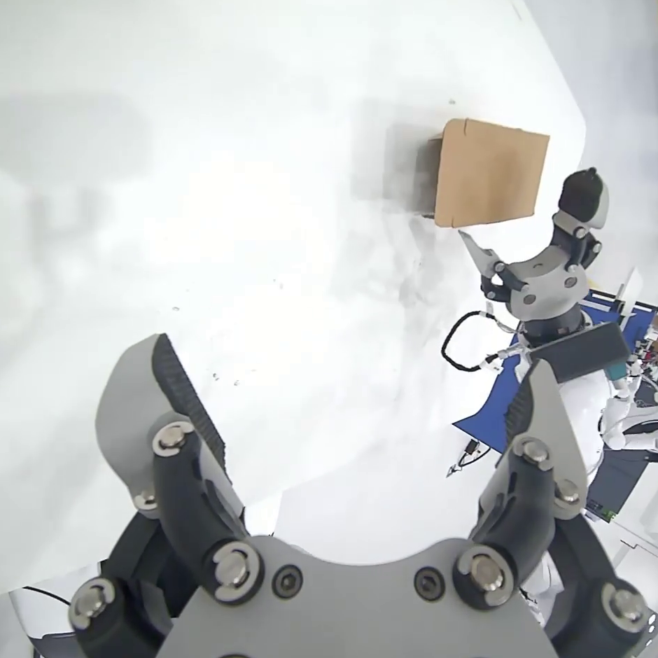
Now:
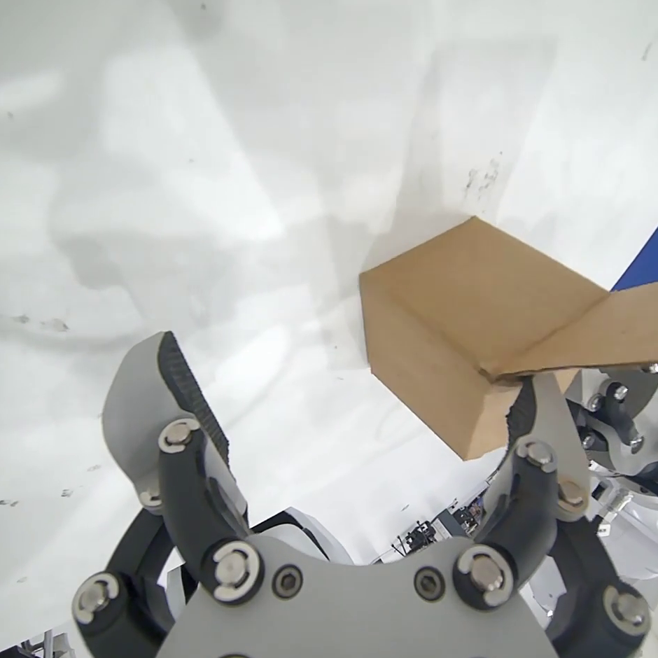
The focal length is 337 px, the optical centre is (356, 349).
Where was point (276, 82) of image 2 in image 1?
[358, 221]
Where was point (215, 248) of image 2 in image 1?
[330, 270]
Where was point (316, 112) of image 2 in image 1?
[366, 230]
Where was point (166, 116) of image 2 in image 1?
[331, 225]
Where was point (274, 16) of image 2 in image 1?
[360, 204]
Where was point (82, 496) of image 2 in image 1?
[240, 388]
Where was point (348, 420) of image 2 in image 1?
[357, 398]
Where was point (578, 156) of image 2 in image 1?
[459, 261]
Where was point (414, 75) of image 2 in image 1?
[394, 223]
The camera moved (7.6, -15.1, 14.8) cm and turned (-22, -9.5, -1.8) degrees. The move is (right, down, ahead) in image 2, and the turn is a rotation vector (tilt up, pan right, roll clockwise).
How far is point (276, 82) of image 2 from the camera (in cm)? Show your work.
Match in image 1: (358, 221)
Lens distortion: too large to triangulate
Estimated depth: about 9.1 cm
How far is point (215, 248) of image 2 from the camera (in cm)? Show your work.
Match in image 1: (330, 270)
Lens distortion: small
With the camera's turn undone = (330, 270) rotated by (22, 9.5, 1.8) degrees = (392, 111)
Shift in x = 392 - 215 = 177 px
Pixels from centre = 392 - 356 = 36 px
Depth = (focal length * move right - pixels from centre * move ahead) / shift = (337 * 7.6 - 36 * 14.8) / 177 = (2561.2 - 532.8) / 177 = 2028.4 / 177 = 11.5 cm
